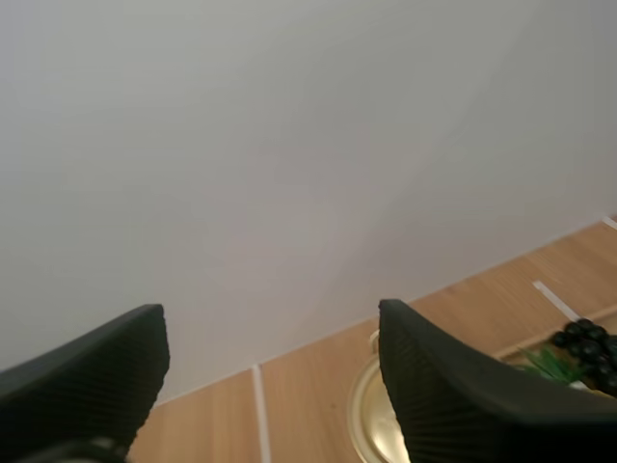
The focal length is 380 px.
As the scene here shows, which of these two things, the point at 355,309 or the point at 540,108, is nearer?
the point at 540,108

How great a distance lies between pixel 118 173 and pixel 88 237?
93mm

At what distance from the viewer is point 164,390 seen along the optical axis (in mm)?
599

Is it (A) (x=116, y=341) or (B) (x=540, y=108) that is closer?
(A) (x=116, y=341)

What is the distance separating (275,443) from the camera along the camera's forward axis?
0.501m

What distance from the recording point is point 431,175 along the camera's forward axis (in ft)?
1.589

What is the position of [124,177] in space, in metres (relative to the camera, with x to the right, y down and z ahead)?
(-0.206, -0.057, 0.403)

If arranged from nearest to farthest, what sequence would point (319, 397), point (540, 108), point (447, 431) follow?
1. point (447, 431)
2. point (540, 108)
3. point (319, 397)

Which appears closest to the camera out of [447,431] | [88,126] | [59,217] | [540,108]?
[447,431]

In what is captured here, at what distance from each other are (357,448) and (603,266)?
435 mm

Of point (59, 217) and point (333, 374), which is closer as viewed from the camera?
point (59, 217)

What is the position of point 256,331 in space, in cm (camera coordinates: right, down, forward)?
(-8.9, 15.3, 57.1)

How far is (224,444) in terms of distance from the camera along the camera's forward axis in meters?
0.523

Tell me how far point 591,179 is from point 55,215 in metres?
0.707

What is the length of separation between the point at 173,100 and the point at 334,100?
0.166 metres

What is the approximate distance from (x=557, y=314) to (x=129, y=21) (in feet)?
1.973

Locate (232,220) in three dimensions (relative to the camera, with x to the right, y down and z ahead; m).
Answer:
(-0.101, -0.012, 0.460)

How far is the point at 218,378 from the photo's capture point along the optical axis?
0.611 m

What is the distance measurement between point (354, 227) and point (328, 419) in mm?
261

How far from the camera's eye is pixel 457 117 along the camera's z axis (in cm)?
44.8

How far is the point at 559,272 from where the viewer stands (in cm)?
55.1

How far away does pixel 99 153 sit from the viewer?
384 mm

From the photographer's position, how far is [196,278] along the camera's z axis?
19.50 inches
